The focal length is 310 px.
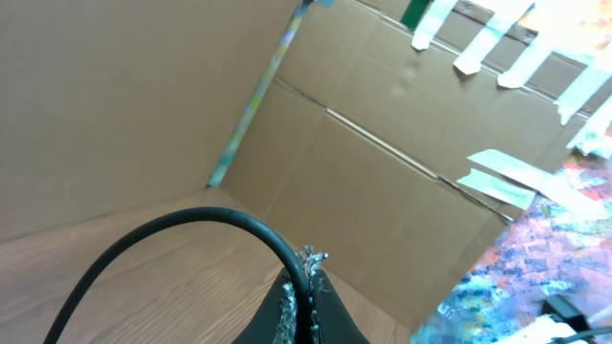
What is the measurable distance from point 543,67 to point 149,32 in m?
0.899

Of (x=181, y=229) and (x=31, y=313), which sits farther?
(x=181, y=229)

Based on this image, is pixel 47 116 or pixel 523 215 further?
pixel 523 215

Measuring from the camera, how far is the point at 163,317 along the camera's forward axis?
1.912 ft

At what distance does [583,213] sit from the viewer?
777 mm

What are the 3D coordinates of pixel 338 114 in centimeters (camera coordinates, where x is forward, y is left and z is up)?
(94.9, -9.8, 17.8)

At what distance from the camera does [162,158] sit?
2.620ft

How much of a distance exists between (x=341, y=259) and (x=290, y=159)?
36.5cm

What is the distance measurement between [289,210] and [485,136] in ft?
2.036

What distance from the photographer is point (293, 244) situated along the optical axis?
1.053 meters

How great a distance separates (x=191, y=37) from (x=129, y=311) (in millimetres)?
554

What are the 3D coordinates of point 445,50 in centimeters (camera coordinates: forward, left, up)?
(83.0, -37.2, 33.0)

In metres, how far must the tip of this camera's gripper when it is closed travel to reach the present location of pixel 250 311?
0.679

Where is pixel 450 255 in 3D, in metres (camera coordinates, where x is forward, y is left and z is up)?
(0.891, -0.415, -0.239)

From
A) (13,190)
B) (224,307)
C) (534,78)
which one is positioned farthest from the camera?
(534,78)

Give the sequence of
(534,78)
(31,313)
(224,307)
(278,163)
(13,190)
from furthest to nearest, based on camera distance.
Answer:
1. (278,163)
2. (534,78)
3. (224,307)
4. (13,190)
5. (31,313)

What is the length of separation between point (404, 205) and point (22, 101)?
872 millimetres

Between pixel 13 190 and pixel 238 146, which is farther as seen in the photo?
pixel 238 146

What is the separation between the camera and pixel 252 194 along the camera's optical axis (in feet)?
3.560

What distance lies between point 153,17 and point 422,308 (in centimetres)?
100.9

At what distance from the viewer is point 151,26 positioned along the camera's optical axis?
1.854 feet

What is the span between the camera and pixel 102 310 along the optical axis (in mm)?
538

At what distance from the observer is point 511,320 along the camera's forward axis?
863 mm

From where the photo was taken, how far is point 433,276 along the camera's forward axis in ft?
3.002

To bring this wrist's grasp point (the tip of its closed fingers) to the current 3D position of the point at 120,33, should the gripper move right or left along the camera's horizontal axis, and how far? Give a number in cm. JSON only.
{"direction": "left", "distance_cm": 31.8}

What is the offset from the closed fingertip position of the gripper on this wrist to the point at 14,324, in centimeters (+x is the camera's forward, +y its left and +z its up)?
(36.4, 43.3, -19.2)

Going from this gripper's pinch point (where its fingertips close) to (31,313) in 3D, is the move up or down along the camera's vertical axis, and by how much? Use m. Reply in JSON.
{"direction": "down", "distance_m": 0.187}
